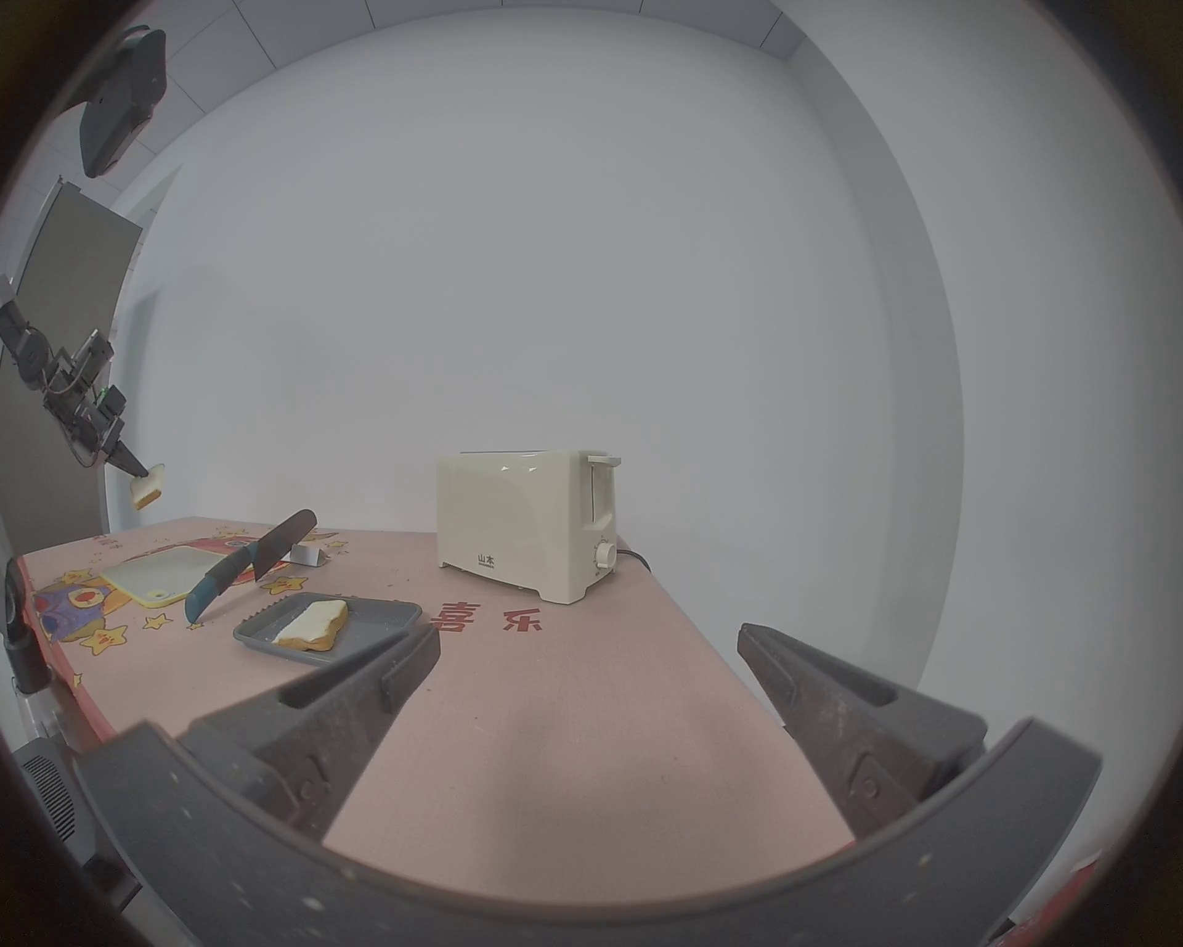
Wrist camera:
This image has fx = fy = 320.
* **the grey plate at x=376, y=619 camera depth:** 25.5 centimetres
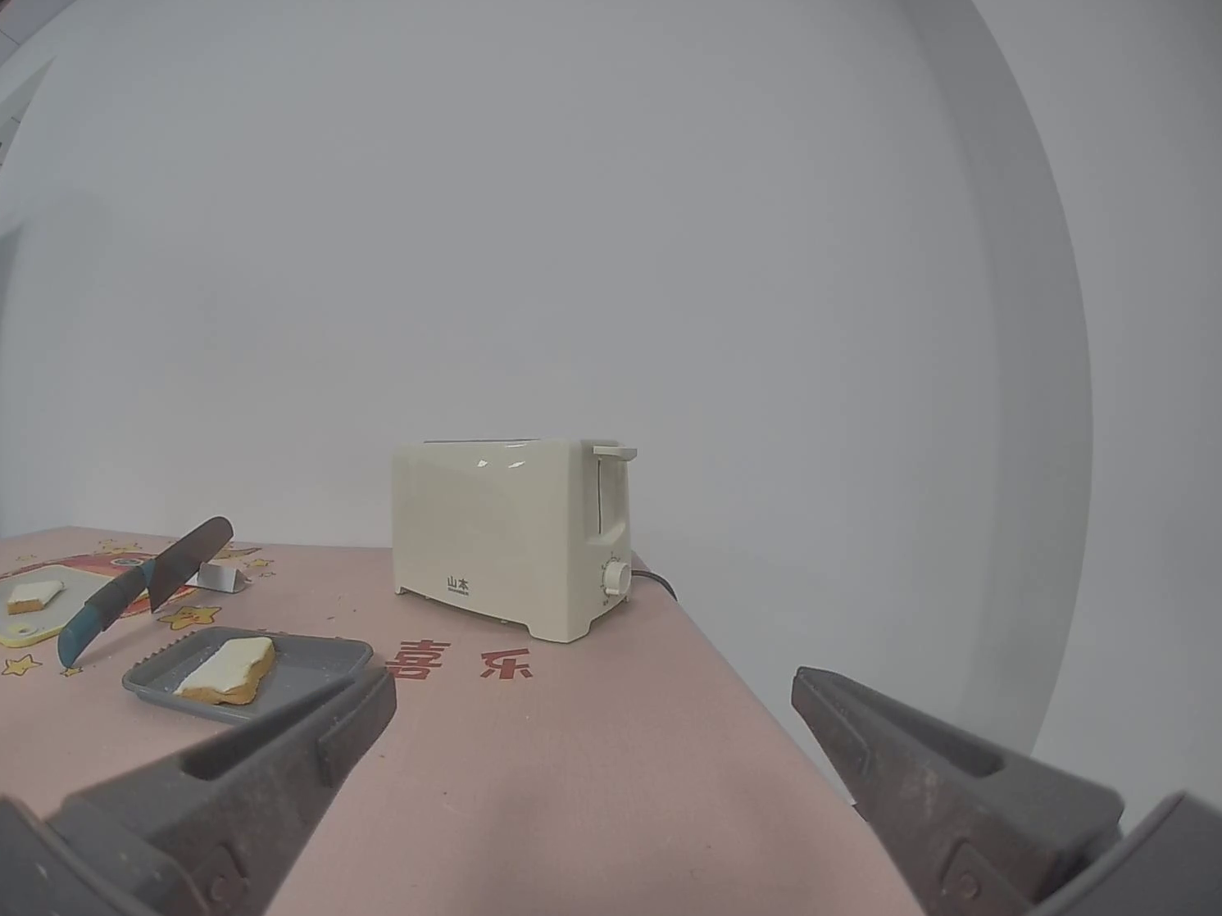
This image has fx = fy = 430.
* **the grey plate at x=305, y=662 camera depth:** 25.5 centimetres
